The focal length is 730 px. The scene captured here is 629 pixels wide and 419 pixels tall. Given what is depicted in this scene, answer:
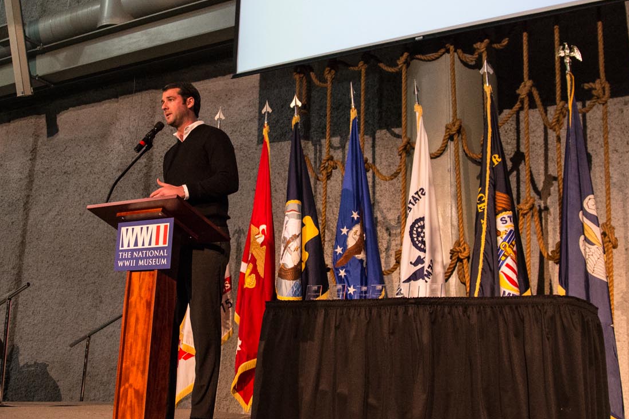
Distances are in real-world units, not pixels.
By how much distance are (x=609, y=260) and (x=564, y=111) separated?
1.03 meters

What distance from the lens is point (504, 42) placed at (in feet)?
12.3

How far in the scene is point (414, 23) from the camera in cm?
376

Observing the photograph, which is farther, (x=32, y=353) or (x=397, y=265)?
(x=32, y=353)

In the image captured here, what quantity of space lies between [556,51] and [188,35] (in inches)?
103

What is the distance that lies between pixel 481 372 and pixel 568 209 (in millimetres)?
1269

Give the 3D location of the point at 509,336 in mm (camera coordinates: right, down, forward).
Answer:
(669, 433, 2560)

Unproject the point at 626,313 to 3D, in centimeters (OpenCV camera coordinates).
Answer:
(158, 52, 379)

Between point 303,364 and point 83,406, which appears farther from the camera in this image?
point 83,406

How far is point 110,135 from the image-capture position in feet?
19.7

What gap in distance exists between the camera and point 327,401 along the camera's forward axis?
287cm

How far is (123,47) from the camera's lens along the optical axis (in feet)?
18.2

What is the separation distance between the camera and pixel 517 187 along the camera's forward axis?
4.18 metres

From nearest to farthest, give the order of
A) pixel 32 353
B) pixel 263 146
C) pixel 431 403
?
pixel 431 403
pixel 263 146
pixel 32 353

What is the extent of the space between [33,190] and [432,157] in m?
3.97

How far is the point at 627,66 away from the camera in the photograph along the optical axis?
13.2 ft

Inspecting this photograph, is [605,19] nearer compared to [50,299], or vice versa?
[605,19]

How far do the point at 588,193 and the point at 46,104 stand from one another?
4911mm

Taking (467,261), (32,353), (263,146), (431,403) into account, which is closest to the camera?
(431,403)

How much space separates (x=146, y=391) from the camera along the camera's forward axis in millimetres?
2268

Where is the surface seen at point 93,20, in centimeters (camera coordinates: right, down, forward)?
(-180, -154, 580)

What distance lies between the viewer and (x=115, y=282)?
5603 millimetres

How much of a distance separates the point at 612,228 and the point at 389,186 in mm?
1440
